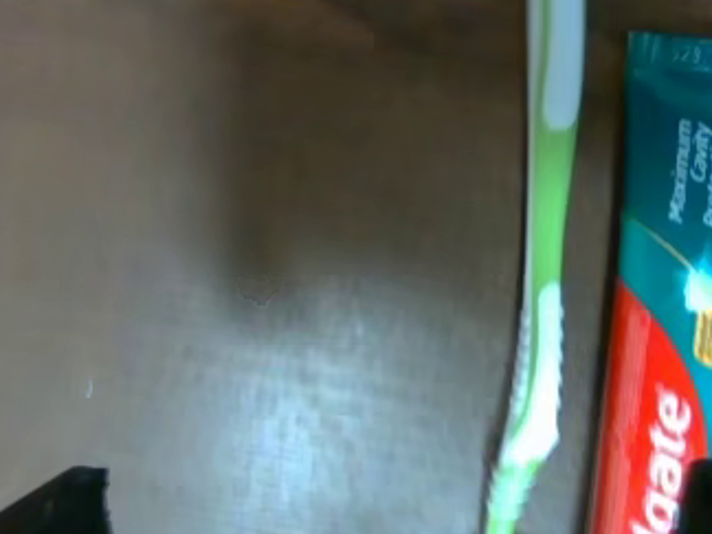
how far is point (207, 442) from point (343, 152) in real life
Options: 7.2 centimetres | 15.4 centimetres

7.2 centimetres

Can you tell how far point (532, 36) is from the camera?
Options: 7.8 centimetres | 14.2 centimetres

14.2 centimetres

Please determine how far apart point (18, 385) and point (532, 36) are.
Options: 9.2 centimetres | 13.6 centimetres

13.6 centimetres

Estimate how far from the lens point (18, 385) is.
Options: 16.4 centimetres | 11.1 centimetres

16.4 centimetres

Where along the depth axis is point (429, 477), counting from the camera?
Options: 16.2 centimetres | 9.0 centimetres

16.2 centimetres

